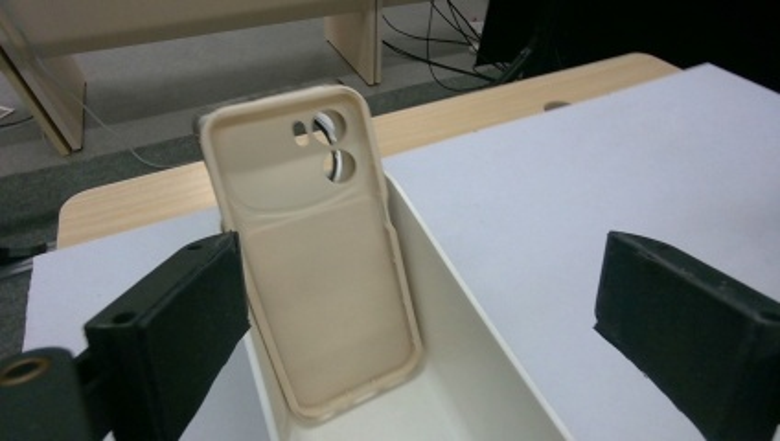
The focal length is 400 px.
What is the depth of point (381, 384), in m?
0.235
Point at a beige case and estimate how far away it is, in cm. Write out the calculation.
Pixel: (287, 144)
Endpoints: (276, 96), (353, 403)
Apparent size = √((353 - 276)² + (403 - 96)²) = 317 px
True size ≈ 17.3 cm
Depth = focal length × true size / apparent size = 400 × 17.3 / 317 = 21.8 cm
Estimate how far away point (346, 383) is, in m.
0.231
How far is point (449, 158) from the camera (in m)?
0.396
